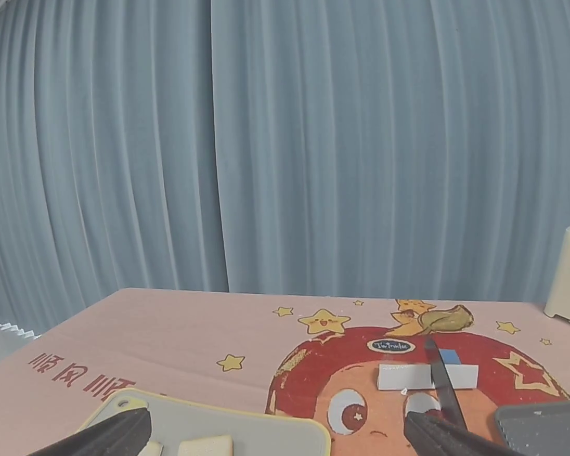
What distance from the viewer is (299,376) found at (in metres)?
0.286

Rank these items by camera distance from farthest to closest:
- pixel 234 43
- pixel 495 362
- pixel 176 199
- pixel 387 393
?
pixel 176 199
pixel 234 43
pixel 495 362
pixel 387 393

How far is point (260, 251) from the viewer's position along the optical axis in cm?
106.3

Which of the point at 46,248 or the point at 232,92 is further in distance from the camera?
the point at 46,248

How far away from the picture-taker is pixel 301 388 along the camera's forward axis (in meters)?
0.264

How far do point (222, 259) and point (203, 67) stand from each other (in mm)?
777

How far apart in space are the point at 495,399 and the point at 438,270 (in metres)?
0.776

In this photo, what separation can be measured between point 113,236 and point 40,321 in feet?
4.386

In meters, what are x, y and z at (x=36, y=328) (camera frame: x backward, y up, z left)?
(-1.664, -0.744, 2.122)

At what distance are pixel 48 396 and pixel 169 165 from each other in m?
0.985

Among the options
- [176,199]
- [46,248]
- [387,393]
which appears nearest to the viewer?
[387,393]

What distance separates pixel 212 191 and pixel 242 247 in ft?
0.831

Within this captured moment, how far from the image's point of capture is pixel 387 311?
43.1cm

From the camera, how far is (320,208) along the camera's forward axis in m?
0.995

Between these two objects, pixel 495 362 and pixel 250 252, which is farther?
pixel 250 252

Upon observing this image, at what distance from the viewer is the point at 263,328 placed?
40.4 cm

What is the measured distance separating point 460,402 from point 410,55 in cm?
100.2

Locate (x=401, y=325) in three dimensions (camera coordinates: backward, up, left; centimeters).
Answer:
(-38.2, -14.7, -18.4)

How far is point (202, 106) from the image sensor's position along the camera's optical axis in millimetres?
1004

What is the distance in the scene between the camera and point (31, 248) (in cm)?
144.9

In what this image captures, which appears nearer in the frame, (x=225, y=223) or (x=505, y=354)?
(x=505, y=354)

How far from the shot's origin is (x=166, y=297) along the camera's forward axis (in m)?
0.553

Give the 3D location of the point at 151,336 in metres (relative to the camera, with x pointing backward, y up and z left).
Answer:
(-0.388, -0.171, 0.220)
